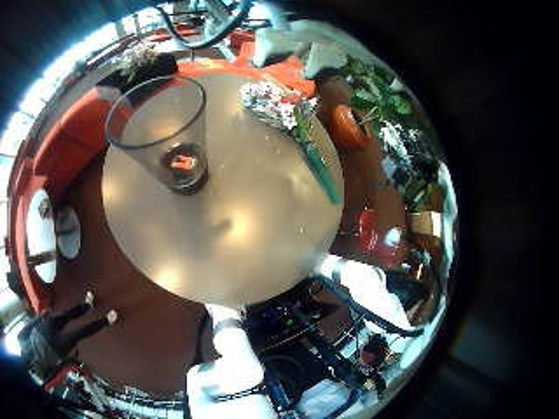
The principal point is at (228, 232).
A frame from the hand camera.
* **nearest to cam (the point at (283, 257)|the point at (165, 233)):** The point at (165, 233).
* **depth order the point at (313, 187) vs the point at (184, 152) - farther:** The point at (313, 187).
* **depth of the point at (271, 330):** 17.3 in.
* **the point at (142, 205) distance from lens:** 12.8 in.
